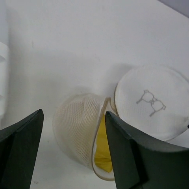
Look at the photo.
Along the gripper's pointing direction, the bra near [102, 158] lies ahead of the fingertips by 17 mm.
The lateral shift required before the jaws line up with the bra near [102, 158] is 50 mm to the right.
